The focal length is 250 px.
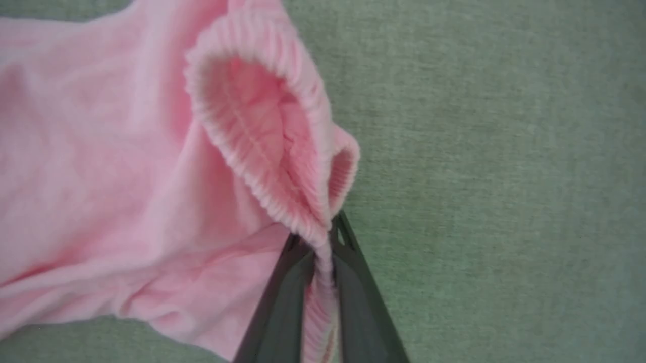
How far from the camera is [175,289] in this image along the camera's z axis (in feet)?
0.313

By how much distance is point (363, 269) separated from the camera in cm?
7.0

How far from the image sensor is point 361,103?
0.342 feet

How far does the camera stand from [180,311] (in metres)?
0.094

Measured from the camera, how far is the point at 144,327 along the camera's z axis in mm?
110

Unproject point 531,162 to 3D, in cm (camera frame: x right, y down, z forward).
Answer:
(9.7, -0.8, 11.3)

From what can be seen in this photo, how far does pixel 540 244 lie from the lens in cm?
11.5

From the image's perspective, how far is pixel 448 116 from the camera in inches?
4.24

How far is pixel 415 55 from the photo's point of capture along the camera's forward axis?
0.106m

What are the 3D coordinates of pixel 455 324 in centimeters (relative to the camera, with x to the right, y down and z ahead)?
(6.3, 6.8, 11.5)

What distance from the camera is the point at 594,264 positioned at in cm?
12.0

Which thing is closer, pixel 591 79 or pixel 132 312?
pixel 132 312

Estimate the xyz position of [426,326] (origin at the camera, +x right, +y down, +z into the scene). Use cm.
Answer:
(4.9, 6.9, 11.4)

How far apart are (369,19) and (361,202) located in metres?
0.077

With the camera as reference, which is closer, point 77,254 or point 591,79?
point 77,254

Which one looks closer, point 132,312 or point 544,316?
point 132,312

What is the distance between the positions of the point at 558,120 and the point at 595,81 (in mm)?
32

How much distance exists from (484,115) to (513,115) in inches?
0.60

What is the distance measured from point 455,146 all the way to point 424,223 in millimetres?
36

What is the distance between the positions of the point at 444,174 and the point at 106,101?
137 mm

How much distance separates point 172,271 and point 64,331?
0.073 meters
